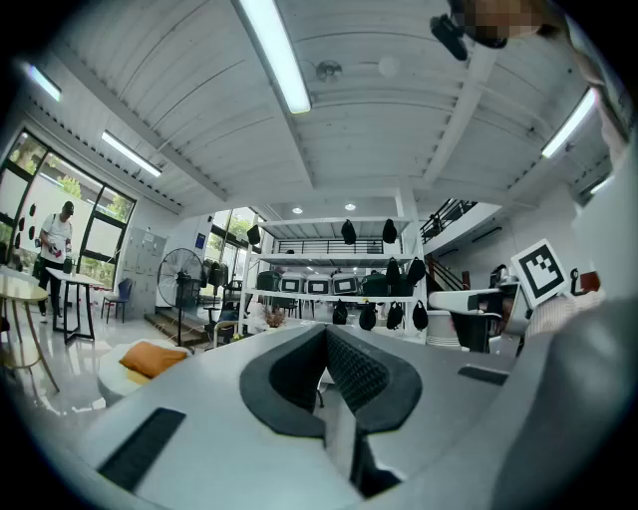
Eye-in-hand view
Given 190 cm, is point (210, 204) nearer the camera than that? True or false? False.
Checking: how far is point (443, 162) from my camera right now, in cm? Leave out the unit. 155
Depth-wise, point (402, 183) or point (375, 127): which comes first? point (375, 127)
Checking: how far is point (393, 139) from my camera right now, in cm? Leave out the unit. 157
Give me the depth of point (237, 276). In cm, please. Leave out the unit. 563
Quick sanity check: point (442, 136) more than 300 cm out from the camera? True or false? False.
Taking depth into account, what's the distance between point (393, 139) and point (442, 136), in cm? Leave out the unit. 67
